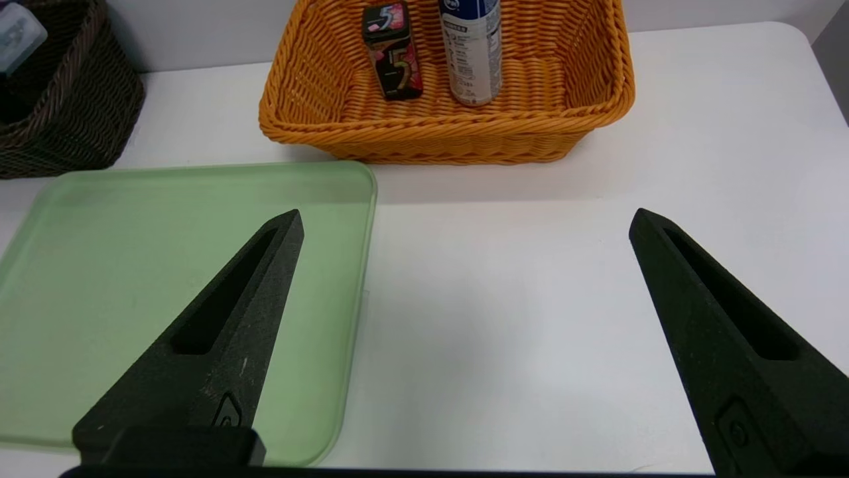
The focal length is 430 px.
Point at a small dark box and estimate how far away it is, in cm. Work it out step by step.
Position in the image: (387, 32)
Endpoints: (370, 56), (414, 48)
Apparent size = √((414 − 370)² + (56 − 48)²) = 45 px
Physical size ≈ 4.1 cm
Distance from the camera = focal length × physical size / apparent size = 430 × 4.1 / 45 = 39.2 cm
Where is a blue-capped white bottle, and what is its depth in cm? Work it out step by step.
Position in the image: (461, 28)
Endpoints: (446, 53), (501, 51)
Apparent size = √((501 − 446)² + (53 − 51)²) = 55 px
Physical size ≈ 4.7 cm
Distance from the camera = focal length × physical size / apparent size = 430 × 4.7 / 55 = 36.7 cm
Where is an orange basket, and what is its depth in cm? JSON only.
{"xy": [567, 74], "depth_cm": 41.6}
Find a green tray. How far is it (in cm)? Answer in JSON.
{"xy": [130, 234], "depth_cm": 42.7}
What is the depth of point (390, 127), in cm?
32.4
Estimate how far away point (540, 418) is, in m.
0.294
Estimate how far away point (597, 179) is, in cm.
37.4
